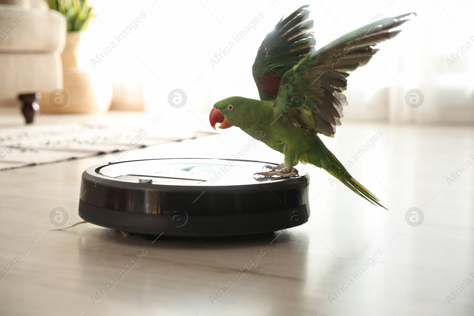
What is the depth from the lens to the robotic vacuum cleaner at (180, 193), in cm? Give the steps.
Opposite edges: (79, 198), (309, 198)
Physical size across the line of sight ≈ 32.4 cm
Size in the image = 309 − 79 = 230 px
Focal length ≈ 1460 px
Distance = focal length × physical size / size in the image = 1460 × 32.4 / 230 = 205.7 cm
